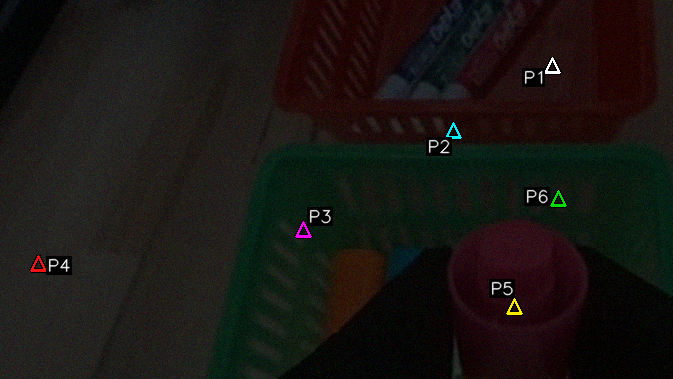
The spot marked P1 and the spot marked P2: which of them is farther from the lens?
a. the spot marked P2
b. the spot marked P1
b
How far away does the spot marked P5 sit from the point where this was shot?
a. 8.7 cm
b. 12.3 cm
a
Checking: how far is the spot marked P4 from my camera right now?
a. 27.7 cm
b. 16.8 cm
a
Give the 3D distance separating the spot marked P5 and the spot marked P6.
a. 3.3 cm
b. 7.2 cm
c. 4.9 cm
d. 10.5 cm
d
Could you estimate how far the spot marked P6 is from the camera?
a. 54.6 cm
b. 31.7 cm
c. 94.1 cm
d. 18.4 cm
d
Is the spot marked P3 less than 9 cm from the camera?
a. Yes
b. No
b
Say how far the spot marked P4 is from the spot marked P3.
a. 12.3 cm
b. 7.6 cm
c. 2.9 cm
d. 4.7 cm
a
